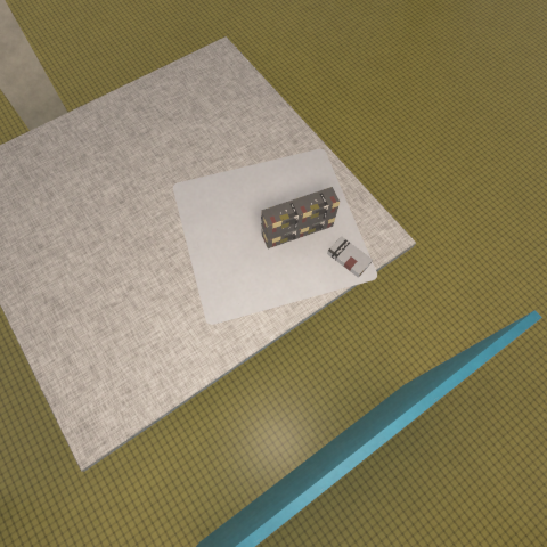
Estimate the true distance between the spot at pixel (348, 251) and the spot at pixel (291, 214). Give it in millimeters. 191
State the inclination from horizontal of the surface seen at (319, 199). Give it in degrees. 0
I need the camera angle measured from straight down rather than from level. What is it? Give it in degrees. 23
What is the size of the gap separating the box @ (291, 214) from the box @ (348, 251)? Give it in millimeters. 43
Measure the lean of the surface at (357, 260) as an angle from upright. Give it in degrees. 90
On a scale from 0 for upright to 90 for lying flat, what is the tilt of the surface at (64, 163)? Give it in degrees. 90
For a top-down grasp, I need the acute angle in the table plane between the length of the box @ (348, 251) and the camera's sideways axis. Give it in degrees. 41
